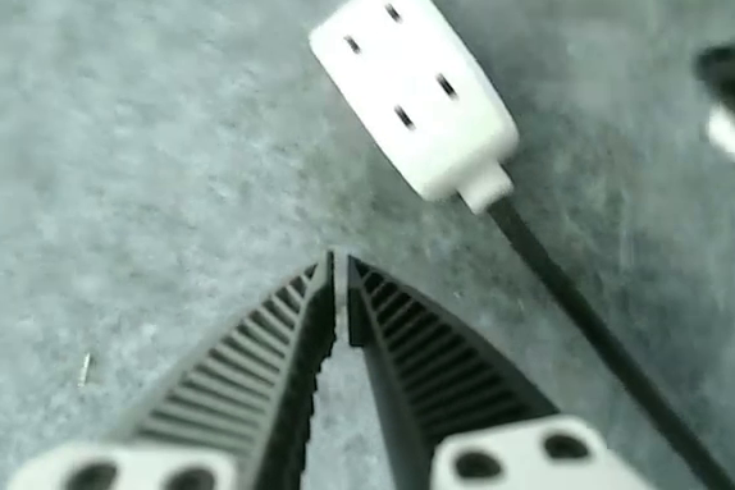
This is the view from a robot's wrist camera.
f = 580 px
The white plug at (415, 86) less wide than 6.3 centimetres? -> yes
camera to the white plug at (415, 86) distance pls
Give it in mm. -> It's about 135 millimetres away.
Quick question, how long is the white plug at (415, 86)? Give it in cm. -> Roughly 5.9 centimetres at its longest.
